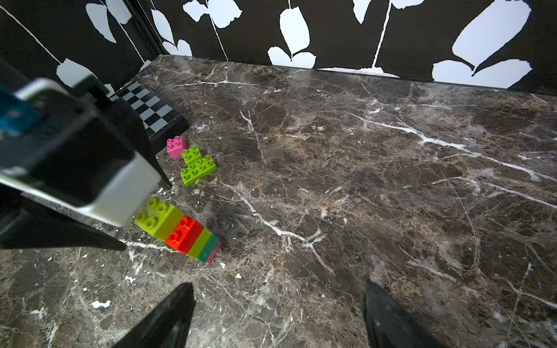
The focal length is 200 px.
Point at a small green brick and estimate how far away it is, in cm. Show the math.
Position in the image: (198, 169)
Endpoints: (182, 179), (213, 161)
Apparent size = sqrt((213 - 182)^2 + (179 - 161)^2) = 36 px
Actual size ≈ 6.3 cm
Distance = focal length * actual size / apparent size = 200 * 6.3 / 36 = 35.0 cm
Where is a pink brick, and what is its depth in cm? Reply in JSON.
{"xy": [177, 145], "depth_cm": 39.2}
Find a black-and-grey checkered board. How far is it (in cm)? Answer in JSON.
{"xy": [155, 111], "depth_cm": 45.5}
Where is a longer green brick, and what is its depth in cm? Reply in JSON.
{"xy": [206, 235], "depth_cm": 22.9}
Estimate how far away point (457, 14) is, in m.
0.332
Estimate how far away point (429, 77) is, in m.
0.418
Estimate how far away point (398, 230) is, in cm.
25.9
